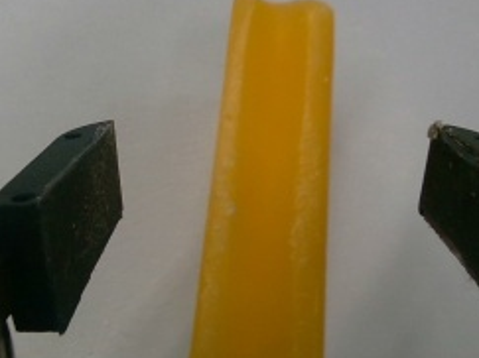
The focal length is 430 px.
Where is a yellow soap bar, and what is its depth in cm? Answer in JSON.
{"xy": [257, 333], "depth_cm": 9.2}
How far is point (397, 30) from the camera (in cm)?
19.6
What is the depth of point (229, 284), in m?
0.095
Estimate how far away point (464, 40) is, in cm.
19.6
